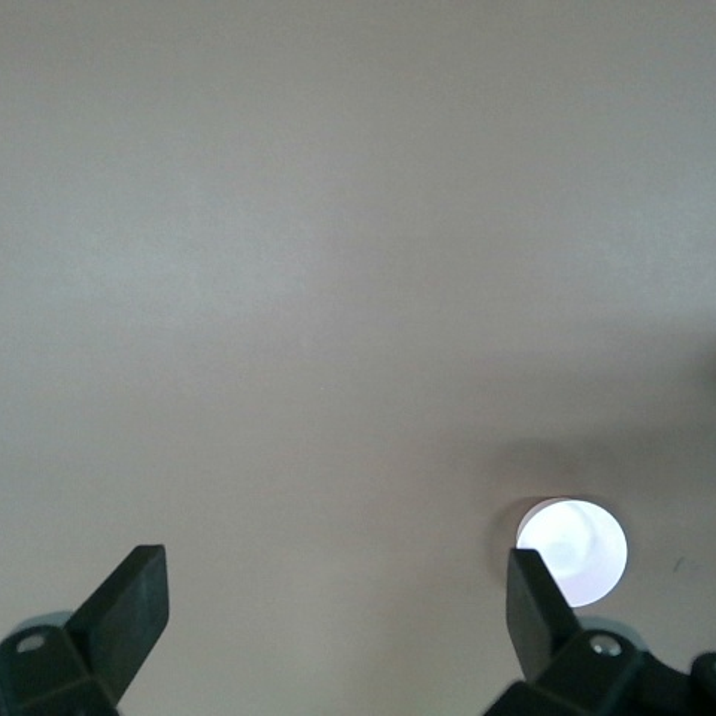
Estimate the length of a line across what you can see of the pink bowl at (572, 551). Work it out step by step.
Physical size ≈ 12.9 cm
Opposite edges: (540, 504), (614, 585)
Size in the image = √((614 − 540)² + (585 − 504)²) = 110 px
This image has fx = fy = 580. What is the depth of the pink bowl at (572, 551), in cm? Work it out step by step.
Distance from the camera = focal length × physical size / size in the image = 580 × 12.9 / 110 = 68.0 cm
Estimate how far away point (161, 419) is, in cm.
64.8
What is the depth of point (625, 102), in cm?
60.8
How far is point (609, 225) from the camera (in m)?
0.62
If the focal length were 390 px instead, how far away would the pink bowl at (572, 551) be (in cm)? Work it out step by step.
Distance from the camera = focal length × physical size / size in the image = 390 × 12.9 / 110 = 45.7 cm
